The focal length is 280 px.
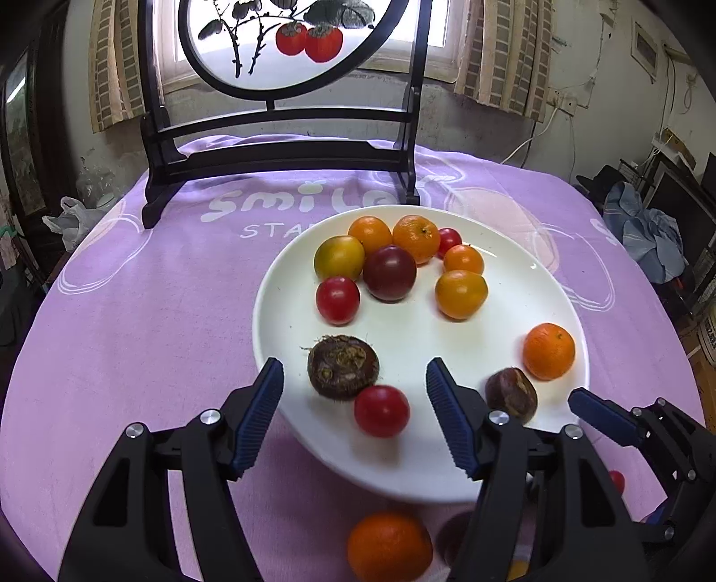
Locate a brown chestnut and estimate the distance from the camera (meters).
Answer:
(343, 366), 0.151 meters

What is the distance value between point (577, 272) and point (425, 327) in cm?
23.2

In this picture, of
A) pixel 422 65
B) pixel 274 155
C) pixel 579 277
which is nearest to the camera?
pixel 422 65

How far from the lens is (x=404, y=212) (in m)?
0.260

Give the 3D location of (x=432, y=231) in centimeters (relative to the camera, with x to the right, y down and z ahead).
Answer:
(6.8, -5.4, 22.6)

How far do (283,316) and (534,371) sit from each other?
186mm

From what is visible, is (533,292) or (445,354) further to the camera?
(533,292)

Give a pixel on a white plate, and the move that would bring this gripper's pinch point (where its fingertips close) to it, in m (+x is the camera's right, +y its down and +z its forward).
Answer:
[515, 305], offset (0.147, -0.025, 0.089)

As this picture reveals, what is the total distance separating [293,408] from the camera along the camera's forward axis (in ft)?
0.431

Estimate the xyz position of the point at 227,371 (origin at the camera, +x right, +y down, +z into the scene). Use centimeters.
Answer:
(-8.7, 5.3, 17.0)

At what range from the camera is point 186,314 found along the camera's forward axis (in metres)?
0.195

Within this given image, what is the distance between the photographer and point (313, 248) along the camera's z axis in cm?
22.3

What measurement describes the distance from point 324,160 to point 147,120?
0.831ft

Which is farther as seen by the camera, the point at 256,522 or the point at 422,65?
the point at 422,65

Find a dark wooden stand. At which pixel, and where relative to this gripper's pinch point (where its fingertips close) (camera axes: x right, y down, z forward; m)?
(287, 148), offset (-0.085, -0.221, 0.178)

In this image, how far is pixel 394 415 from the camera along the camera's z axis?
0.131 meters

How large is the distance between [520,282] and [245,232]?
276 millimetres

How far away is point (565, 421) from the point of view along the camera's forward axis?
0.125 metres

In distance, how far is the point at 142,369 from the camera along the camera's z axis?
0.158 meters

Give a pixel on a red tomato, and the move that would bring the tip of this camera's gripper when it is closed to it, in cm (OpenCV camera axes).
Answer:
(381, 411), offset (1.4, 2.4, 0.0)

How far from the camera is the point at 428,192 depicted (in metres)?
0.343
